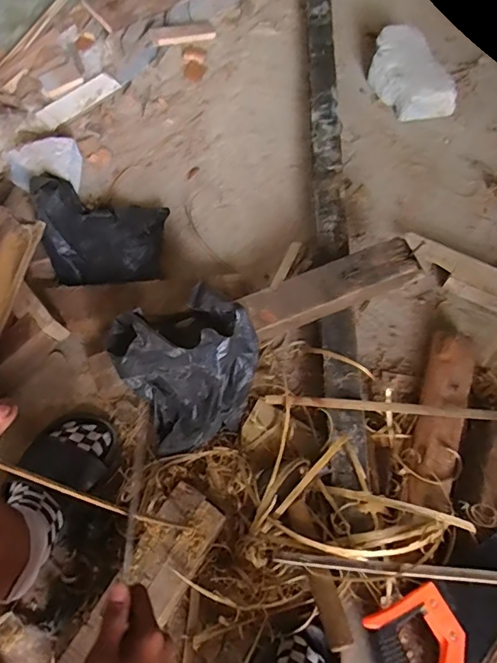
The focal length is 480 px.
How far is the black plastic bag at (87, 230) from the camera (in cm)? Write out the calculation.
Opposite edges: (36, 214), (169, 214)
True size ≈ 22.8 cm
Size in the image = 169 − 36 = 133 px
Depth = focal length × true size ÷ size in the image = 480 × 22.8 ÷ 133 = 82.3 cm
